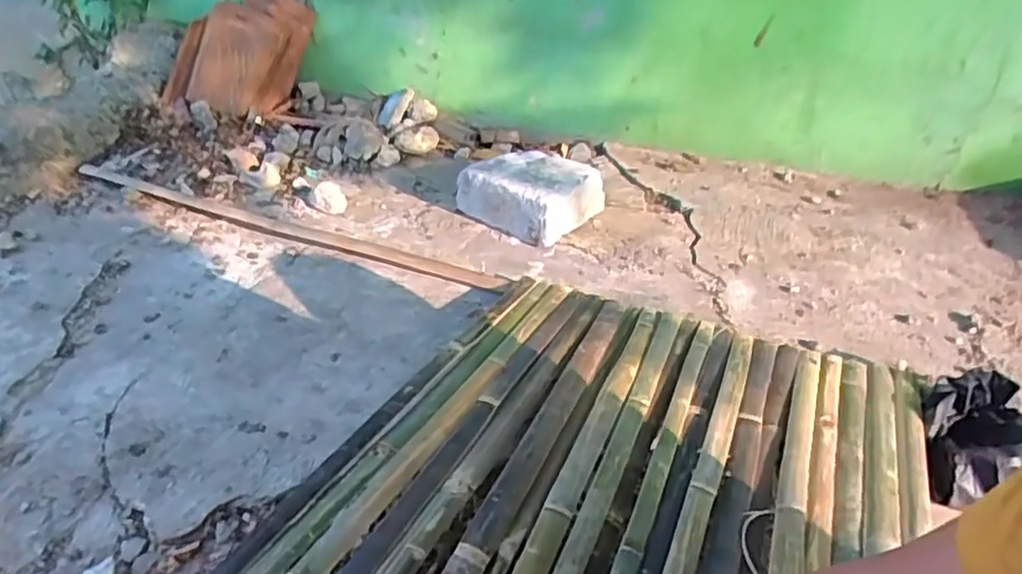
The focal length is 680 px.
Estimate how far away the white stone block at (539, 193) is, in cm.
132.2
